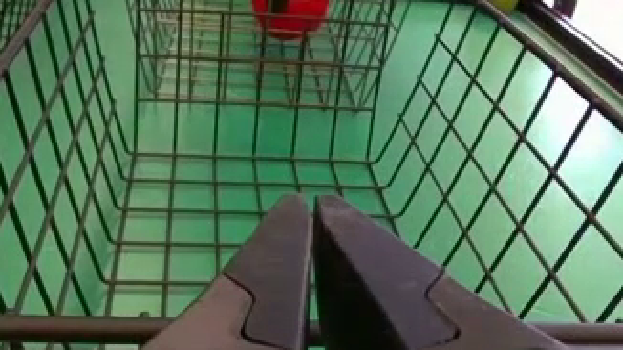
The red tomato at (295,21) is located 42 cm from the end effector's fingertips.
